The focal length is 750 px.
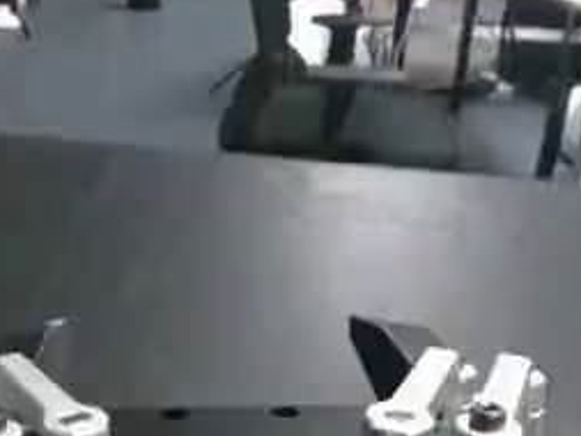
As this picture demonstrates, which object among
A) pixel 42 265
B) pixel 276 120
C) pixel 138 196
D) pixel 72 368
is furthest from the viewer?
pixel 276 120

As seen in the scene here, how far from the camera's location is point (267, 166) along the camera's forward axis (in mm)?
616

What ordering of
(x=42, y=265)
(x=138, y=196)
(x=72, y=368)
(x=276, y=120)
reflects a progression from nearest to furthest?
(x=72, y=368) → (x=42, y=265) → (x=138, y=196) → (x=276, y=120)

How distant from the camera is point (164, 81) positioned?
374.5cm

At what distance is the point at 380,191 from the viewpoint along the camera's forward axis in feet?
1.95

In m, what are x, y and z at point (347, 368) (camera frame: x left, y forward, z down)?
(-0.027, 0.391, 0.075)

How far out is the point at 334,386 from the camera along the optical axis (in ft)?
1.24

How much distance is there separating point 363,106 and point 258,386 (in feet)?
4.72

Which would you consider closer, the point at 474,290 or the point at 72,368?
the point at 72,368

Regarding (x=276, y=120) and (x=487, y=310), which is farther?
(x=276, y=120)

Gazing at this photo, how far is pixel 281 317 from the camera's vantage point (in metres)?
0.42

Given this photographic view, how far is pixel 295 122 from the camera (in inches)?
63.84

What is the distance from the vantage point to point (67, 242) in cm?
47.5

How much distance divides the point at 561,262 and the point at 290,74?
3.846ft

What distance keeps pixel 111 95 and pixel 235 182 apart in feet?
10.07

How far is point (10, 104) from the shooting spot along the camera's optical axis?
322.6 cm

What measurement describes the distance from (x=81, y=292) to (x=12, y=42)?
13.931ft

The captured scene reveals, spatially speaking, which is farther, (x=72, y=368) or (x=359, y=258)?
(x=359, y=258)

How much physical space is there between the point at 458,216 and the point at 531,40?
3.75 meters

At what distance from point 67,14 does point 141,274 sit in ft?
16.33

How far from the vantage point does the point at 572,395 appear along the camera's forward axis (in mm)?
393

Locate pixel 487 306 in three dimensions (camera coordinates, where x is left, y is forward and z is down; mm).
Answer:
(-111, 458, 50)

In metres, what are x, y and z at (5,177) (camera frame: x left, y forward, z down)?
(0.220, 0.554, -0.030)
